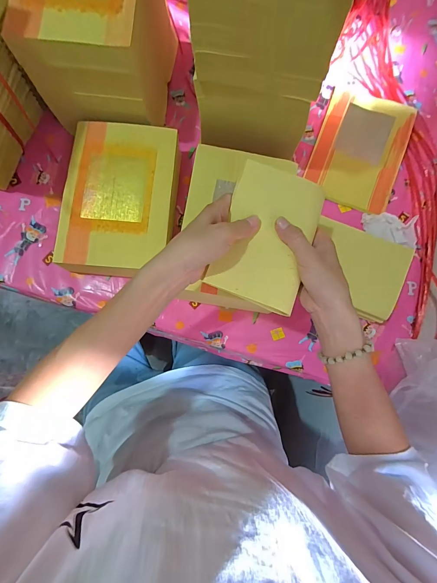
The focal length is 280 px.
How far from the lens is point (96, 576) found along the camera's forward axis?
184mm

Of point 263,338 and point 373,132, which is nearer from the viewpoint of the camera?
point 263,338

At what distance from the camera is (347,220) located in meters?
0.495

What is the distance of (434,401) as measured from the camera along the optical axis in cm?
36.3

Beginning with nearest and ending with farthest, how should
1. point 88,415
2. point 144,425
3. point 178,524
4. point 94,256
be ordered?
1. point 178,524
2. point 94,256
3. point 144,425
4. point 88,415

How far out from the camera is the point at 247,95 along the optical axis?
377 mm

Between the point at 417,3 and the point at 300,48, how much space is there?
0.541 meters

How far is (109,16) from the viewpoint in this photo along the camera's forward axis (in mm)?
352

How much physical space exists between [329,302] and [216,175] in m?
0.251

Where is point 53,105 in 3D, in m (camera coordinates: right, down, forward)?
(-0.254, -0.287, 0.432)

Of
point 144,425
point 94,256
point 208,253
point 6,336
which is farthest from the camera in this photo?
point 6,336

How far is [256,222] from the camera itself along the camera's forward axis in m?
0.319

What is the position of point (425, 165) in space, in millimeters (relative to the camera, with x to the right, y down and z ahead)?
(383, -233, 518)

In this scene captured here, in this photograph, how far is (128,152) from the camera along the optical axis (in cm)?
44.0

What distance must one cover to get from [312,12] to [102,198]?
335mm

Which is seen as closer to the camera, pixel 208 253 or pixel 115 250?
pixel 208 253

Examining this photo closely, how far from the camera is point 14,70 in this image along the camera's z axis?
407mm

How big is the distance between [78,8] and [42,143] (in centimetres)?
20.6

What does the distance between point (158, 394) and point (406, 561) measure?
0.427 metres

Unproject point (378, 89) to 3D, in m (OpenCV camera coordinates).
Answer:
(0.313, -0.395, 0.546)

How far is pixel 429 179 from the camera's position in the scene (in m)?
0.512

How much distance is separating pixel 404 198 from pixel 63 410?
2.053 ft

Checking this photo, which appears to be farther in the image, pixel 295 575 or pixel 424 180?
pixel 424 180
